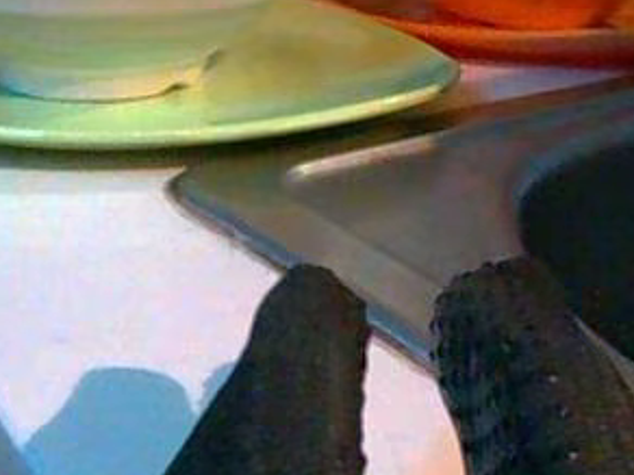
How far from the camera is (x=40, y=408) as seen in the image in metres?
0.15

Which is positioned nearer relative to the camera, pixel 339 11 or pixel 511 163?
pixel 511 163

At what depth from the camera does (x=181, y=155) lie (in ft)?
0.79

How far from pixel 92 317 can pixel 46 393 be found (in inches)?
0.94

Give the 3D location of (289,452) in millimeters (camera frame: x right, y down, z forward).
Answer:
(-2, 17, 69)

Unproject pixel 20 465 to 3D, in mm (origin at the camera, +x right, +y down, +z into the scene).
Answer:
(-46, 36, 138)

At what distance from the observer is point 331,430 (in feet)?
0.24

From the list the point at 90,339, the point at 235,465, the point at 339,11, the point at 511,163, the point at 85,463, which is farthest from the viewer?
the point at 339,11

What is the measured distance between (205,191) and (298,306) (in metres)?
0.13

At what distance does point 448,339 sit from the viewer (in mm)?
95

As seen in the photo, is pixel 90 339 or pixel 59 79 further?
pixel 59 79

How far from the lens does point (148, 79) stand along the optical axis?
25.9 centimetres

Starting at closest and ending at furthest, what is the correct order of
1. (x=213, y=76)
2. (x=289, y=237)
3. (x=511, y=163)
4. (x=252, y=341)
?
(x=252, y=341) < (x=289, y=237) < (x=511, y=163) < (x=213, y=76)

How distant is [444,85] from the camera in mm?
276

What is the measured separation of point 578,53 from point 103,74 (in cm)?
18.8

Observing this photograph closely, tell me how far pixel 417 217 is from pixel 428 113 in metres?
0.08

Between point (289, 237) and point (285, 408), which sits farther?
point (289, 237)

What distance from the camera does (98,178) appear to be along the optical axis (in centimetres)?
22.8

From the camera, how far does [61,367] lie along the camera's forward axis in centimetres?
15.9

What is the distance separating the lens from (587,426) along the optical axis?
2.73 inches

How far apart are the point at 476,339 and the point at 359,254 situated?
0.352 feet

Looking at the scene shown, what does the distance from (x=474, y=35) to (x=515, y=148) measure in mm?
100

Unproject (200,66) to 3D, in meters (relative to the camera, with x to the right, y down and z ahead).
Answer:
(-0.037, -0.055, 0.279)
